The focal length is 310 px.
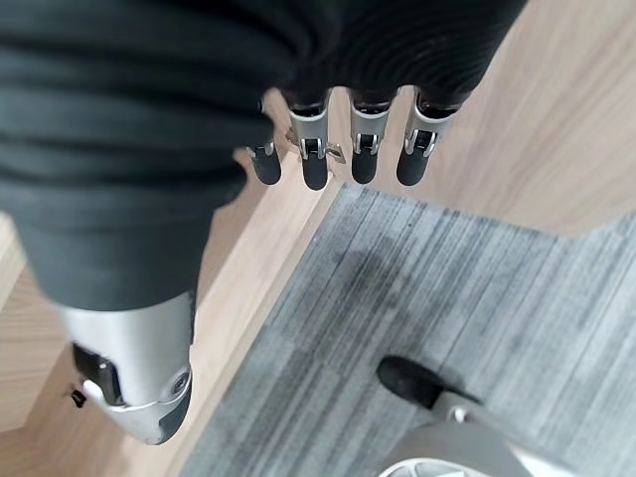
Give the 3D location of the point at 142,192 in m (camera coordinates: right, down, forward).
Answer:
(-0.024, -0.009, 0.048)

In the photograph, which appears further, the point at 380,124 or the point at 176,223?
the point at 380,124

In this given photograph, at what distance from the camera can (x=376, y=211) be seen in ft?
2.154

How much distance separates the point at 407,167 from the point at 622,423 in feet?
2.100

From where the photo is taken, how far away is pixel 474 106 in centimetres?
32.4

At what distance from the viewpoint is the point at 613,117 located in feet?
0.886

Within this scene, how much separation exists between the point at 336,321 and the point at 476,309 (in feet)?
0.849

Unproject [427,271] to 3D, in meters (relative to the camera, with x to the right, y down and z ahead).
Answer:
(0.240, 0.038, 0.608)

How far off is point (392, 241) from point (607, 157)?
35.4 centimetres

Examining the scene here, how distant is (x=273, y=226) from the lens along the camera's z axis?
2.060 feet

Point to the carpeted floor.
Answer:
(478, 287)

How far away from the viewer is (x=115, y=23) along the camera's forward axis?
3.6 centimetres

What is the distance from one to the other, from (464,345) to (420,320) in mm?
83

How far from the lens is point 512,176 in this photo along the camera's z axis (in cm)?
41.6

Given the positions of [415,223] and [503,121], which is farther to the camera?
[415,223]

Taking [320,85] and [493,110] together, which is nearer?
[320,85]

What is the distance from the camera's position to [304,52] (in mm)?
61

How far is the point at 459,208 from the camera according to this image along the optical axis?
1.860 feet
